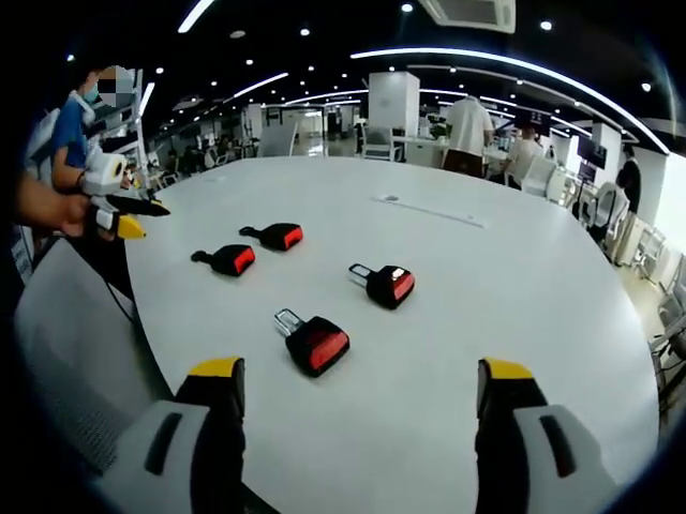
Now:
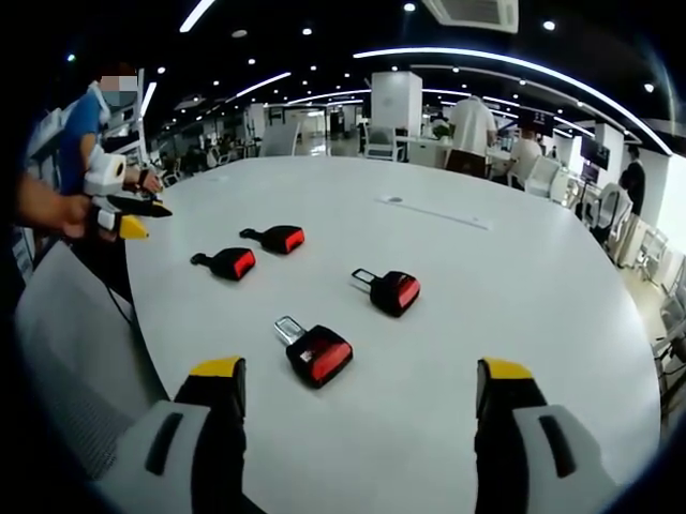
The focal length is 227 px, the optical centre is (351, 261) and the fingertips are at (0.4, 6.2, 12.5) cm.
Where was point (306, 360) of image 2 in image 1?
[305, 350]
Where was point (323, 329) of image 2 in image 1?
[321, 320]
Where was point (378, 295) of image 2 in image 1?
[374, 288]
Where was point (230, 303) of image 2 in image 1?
[230, 299]
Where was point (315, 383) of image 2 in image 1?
[314, 372]
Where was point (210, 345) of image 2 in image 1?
[210, 341]
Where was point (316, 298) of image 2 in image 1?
[314, 292]
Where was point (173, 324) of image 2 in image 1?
[173, 321]
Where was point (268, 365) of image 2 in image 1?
[268, 357]
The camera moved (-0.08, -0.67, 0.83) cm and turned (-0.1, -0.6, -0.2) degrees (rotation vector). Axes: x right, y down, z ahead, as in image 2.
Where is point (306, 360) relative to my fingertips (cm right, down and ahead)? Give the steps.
In image 1: (305, 350)
Lens distortion: too large to triangulate
Depth by eye ≈ 17.7 cm
Right of the camera ≈ -3.8 cm
Down from the camera ≈ 8.4 cm
Offset = (right, down, depth) - fingertips = (-3.8, 8.4, 17.7) - (0.4, 6.2, 12.5) = (-4.2, 2.2, 5.2) cm
Between the fingers? no
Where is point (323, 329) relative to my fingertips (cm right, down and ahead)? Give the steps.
In image 1: (321, 320)
Lens distortion: small
Without the rotation = (321, 320) rotated by (0.1, 0.6, 0.2) degrees = (323, 319)
Parallax in y = 319 - 329 = -10 px
Pixels from centre = 319 - 261 = 58 px
Depth = (focal length × move down - pixels from centre × move ahead) / parallax = (227 × (-0.67) - 58 × 0.83) / (-10) = (-152.09 - 48.14) / (-10) = -200.23 / (-10) = 20.0 cm
Right of the camera ≈ -2.6 cm
Down from the camera ≈ 6.2 cm
Offset = (right, down, depth) - fingertips = (-2.6, 6.2, 20.0) - (0.4, 6.2, 12.5) = (-3.0, 0.0, 7.5) cm
Between the fingers? no
